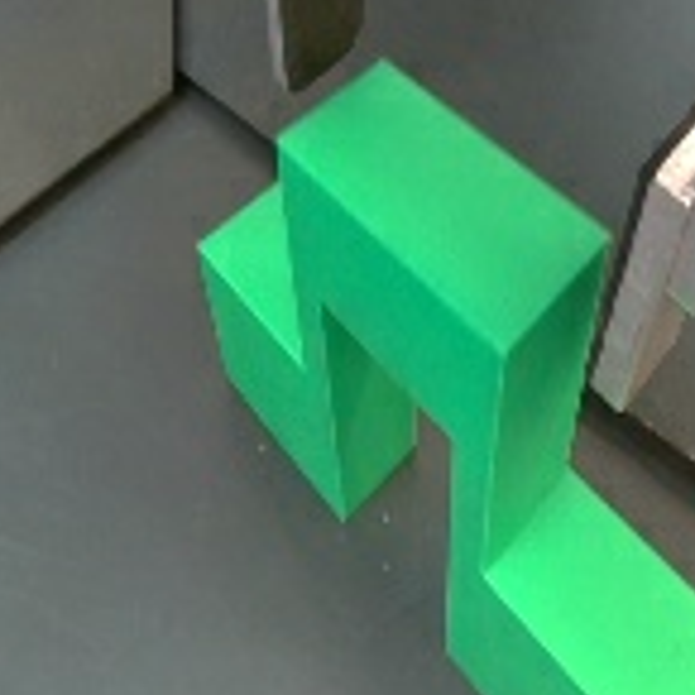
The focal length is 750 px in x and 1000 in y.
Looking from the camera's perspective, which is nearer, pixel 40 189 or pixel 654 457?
pixel 654 457

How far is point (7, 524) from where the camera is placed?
0.763 ft

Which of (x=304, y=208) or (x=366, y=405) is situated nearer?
(x=304, y=208)

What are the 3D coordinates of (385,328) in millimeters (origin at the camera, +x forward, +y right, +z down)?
(150, 8, -3)

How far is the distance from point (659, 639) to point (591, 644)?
0.046 feet

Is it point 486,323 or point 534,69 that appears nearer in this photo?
point 486,323

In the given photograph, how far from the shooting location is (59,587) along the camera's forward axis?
22.1 centimetres

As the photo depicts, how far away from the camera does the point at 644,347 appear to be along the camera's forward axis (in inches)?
4.81

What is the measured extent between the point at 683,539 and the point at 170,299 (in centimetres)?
18.2

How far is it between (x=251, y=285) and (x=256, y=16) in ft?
0.428

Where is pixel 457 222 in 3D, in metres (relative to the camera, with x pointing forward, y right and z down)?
(0.138, 0.020, -0.017)

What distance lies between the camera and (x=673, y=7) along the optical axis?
0.219m

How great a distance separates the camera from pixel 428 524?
0.222 m

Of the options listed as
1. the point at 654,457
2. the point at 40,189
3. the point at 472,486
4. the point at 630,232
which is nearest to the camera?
the point at 630,232

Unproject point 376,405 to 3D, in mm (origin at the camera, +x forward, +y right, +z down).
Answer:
(207, 8, 12)

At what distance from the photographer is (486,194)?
14.1 cm

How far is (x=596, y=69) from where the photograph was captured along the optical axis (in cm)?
23.1

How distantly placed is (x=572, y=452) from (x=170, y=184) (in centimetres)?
17.6

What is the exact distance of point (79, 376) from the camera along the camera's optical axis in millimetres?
260

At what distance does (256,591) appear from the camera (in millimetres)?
215

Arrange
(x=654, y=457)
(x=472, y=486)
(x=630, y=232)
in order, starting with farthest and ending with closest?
(x=654, y=457), (x=472, y=486), (x=630, y=232)

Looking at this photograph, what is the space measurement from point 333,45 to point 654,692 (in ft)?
0.413

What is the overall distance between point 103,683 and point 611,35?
20.5cm
